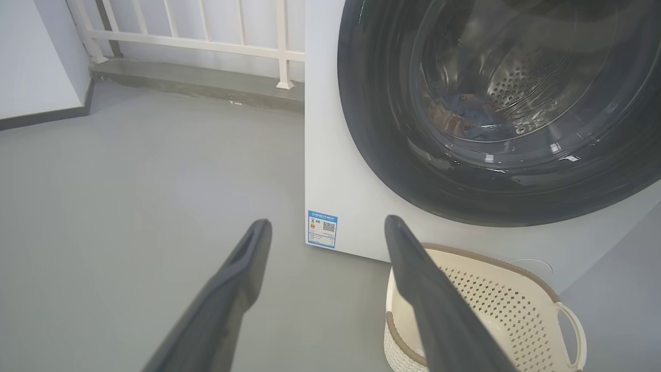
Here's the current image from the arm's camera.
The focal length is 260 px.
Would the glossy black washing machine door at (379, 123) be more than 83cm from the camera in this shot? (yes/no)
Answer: no
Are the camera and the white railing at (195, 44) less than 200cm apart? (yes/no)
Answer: yes
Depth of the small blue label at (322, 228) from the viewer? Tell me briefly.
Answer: About 60.2cm.
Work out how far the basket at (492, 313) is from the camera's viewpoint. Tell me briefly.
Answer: About 53.3cm from the camera.
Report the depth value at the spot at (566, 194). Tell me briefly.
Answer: Around 38.2cm.
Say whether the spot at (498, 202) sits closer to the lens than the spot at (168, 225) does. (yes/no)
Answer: yes
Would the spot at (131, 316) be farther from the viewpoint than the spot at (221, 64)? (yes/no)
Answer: no
